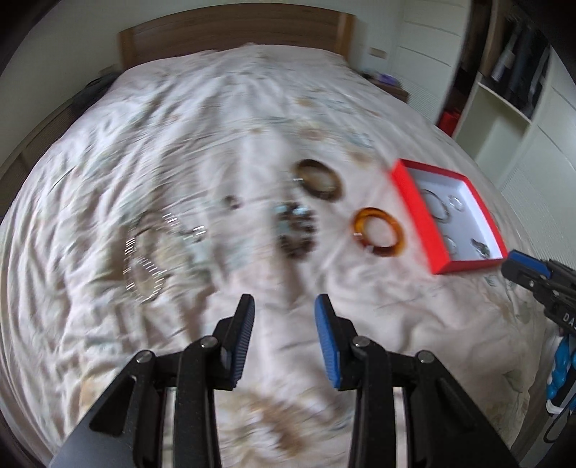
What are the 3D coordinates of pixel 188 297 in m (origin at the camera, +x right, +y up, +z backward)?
(-0.103, -0.059, -0.216)

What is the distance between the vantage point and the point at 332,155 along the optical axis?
0.373 m

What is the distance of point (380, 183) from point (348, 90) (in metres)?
0.611

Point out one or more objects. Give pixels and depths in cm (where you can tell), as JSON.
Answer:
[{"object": "silvery chain bracelet", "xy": [143, 266]}, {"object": "rumpled floral bedspread", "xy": [179, 126], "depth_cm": 37.6}]

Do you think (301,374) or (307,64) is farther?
(307,64)

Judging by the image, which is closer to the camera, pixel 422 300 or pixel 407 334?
pixel 407 334

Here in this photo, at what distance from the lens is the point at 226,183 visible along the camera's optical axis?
0.311m

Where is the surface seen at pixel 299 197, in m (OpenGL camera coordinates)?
(0.020, 0.063, -0.308)

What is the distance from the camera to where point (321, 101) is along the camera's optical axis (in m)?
0.555

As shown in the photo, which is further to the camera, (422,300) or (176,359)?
(422,300)

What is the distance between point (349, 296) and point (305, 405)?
129mm

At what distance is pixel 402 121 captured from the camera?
53.0 centimetres

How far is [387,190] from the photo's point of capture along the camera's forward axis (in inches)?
12.88

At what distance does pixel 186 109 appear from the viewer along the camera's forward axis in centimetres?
48.7

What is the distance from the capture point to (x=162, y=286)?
0.712 ft

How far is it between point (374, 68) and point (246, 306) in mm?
2320

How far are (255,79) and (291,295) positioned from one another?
81.6cm

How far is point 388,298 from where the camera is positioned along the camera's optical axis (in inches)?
9.12
